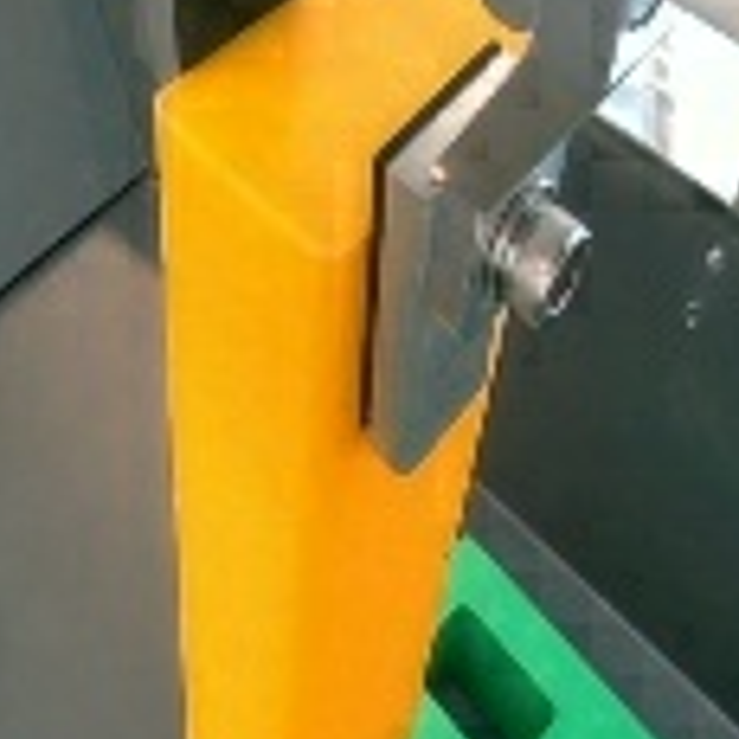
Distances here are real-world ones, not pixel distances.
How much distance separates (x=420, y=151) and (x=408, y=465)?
3.4 centimetres

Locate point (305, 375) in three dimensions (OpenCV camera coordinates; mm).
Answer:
(-8, 1, 129)

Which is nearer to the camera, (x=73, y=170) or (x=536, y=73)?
(x=536, y=73)

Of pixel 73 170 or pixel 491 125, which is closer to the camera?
pixel 491 125

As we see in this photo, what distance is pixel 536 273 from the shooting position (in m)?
0.127

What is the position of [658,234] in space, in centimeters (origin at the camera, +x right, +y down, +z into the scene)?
(11.5, -3.9, 42.3)

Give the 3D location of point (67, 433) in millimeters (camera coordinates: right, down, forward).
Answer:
(-158, 25, 514)

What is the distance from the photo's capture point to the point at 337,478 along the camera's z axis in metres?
0.144

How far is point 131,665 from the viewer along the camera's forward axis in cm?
44.9

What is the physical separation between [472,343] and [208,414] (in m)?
0.039

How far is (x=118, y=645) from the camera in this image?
0.454 meters

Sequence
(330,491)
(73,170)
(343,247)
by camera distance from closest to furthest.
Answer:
1. (343,247)
2. (330,491)
3. (73,170)

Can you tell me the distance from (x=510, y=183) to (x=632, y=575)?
1.223ft

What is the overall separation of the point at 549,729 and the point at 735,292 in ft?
0.480

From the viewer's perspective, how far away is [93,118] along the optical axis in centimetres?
59.4

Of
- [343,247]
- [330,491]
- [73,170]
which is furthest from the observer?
[73,170]

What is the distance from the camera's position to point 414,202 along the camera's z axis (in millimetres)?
120

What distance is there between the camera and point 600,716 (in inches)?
15.72

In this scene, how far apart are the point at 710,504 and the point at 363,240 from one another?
0.352 m

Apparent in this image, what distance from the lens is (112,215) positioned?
596 millimetres

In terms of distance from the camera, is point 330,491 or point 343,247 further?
point 330,491

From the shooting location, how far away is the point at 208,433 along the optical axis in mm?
149

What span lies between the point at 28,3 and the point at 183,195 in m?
0.493
